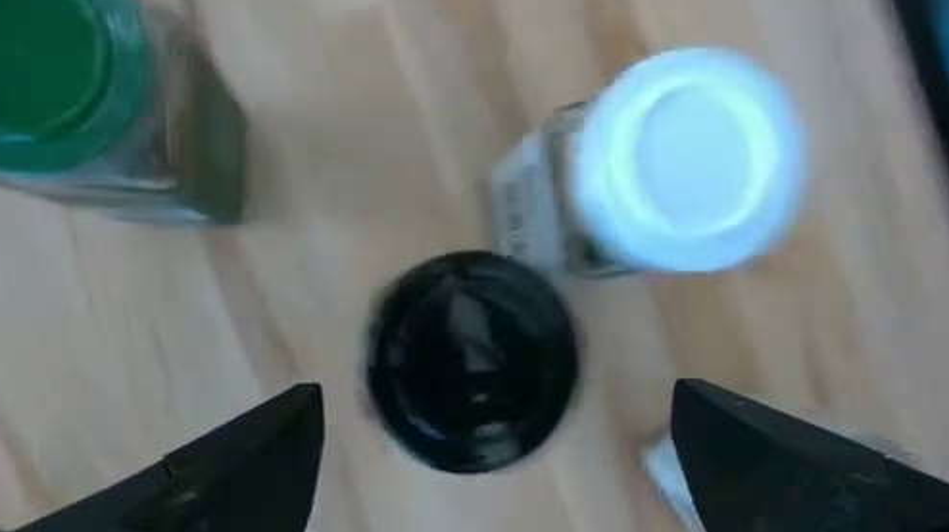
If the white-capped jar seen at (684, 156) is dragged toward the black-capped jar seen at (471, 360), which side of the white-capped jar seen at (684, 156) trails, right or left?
Right.
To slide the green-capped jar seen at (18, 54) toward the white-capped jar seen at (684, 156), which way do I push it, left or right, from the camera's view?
Right.
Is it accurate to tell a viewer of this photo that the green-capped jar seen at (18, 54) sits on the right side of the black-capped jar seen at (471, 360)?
No.
